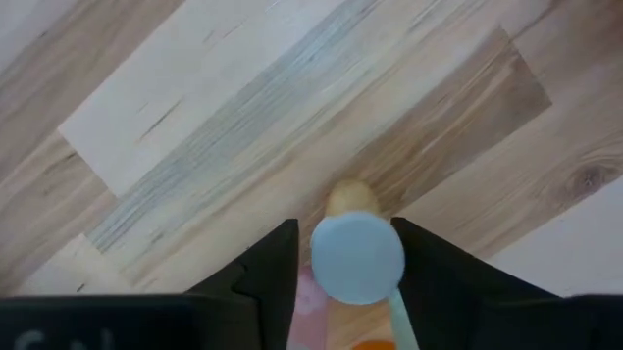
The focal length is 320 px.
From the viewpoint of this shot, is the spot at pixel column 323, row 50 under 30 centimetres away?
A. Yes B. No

A

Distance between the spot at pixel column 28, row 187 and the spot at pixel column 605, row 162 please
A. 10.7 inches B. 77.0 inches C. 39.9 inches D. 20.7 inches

A

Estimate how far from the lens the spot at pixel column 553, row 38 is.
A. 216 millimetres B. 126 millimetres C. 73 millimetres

B

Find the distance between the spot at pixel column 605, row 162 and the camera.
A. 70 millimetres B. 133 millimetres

B

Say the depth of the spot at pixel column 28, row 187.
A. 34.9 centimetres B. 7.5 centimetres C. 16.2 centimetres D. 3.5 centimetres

C

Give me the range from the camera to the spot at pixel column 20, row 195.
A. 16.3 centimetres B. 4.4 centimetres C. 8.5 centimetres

A

